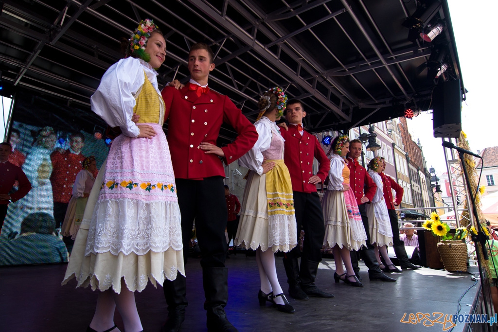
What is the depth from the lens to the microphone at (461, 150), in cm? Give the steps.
Edges: (442, 142), (481, 159)
Actual size parallel to the image plane ≈ 36.5 cm
Apparent size = √((481 − 442)² + (159 − 142)²) = 43 px
Focal length ≈ 310 px
Depth = focal length × actual size / apparent size = 310 × 36.5 / 43 = 263.1 cm
